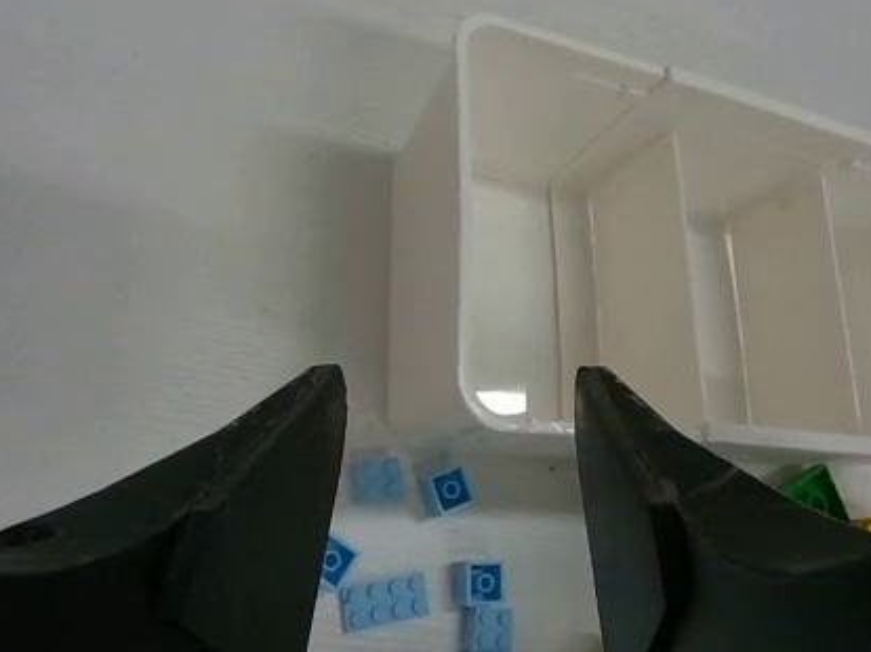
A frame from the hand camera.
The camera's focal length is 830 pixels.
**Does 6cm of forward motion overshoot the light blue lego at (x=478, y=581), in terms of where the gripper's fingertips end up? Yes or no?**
Yes.

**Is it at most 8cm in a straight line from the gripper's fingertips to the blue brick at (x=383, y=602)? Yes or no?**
No.

